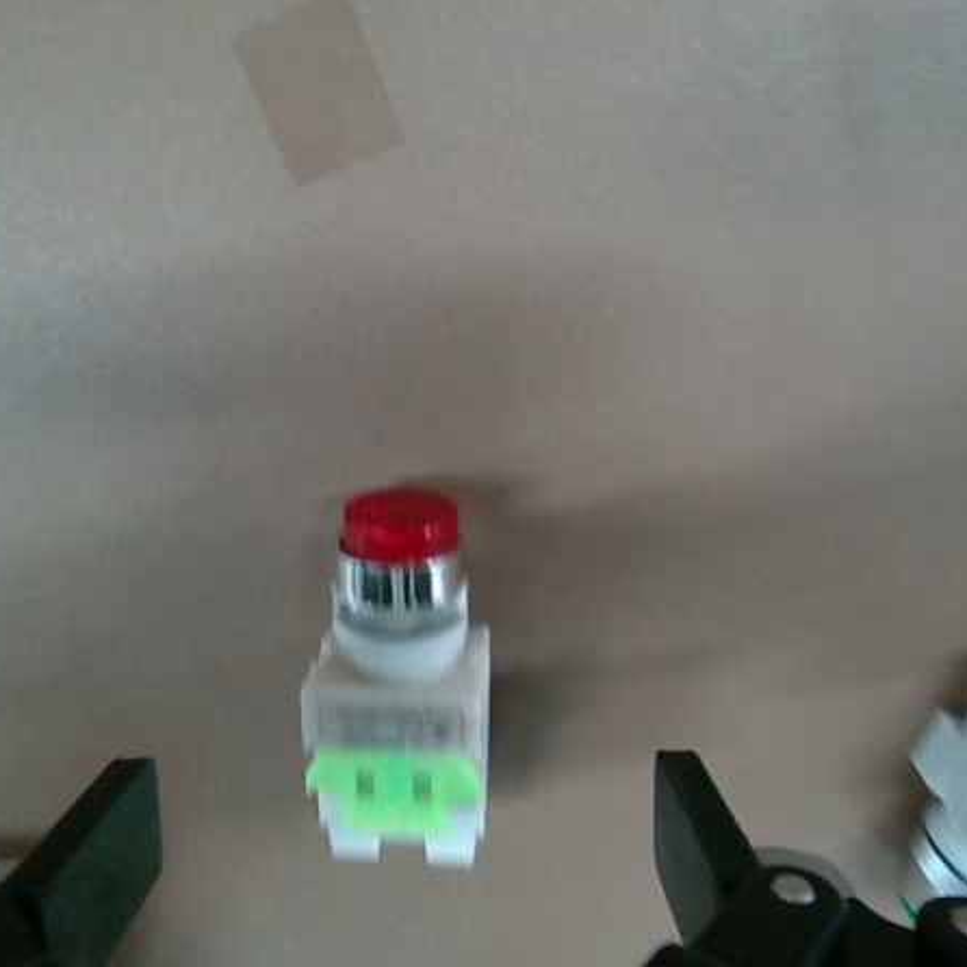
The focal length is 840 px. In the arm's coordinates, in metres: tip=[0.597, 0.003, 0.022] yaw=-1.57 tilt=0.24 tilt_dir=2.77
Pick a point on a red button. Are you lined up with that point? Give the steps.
Red button: pixel (397, 703)
Where the gripper would land: (416, 751)
Offset right in the picture ≈ -0.003 m
Offset up in the picture ≈ 0.010 m
Picture right, in the arm's axes = (cos(yaw), sin(yaw)) = (cos(-1.57), sin(-1.57)) = (0.001, -1.000)
Picture up, in the arm's axes = (-sin(yaw), cos(yaw)) = (1.000, 0.001)
Move = offset right × picture right + offset up × picture up = -0.003 × (0.001, -1.000) + 0.010 × (1.000, 0.001) = (0.010, 0.003) m
Goal = tip + move = (0.597, 0.003) + (0.010, 0.003) = (0.607, 0.006) m
Length of the move = √(0.010² + 0.003²) = 0.010 m
Lined up (within 0.02 m)? 0.010 < 0.02, so yes
